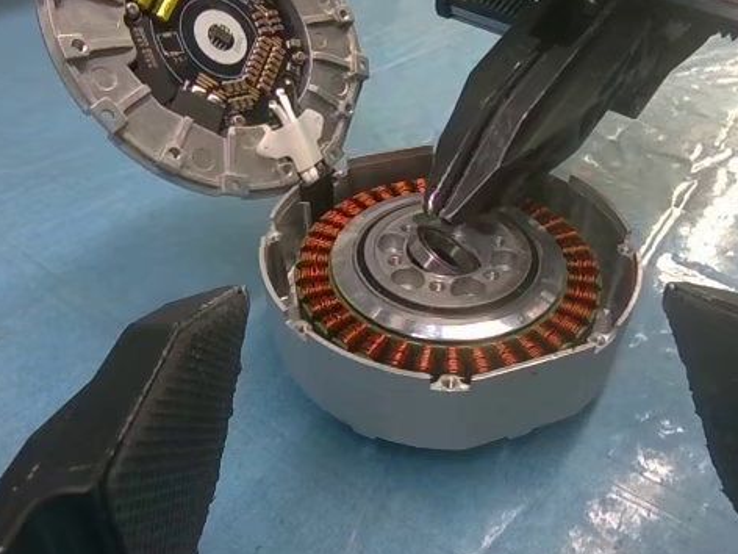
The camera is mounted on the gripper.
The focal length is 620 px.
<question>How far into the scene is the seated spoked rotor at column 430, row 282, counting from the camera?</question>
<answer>14.5cm</answer>
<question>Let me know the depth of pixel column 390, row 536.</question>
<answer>13.1cm</answer>
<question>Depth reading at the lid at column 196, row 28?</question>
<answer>16.0cm</answer>
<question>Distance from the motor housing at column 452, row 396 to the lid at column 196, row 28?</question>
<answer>11.5cm</answer>
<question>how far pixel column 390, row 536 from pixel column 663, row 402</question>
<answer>7.7cm</answer>
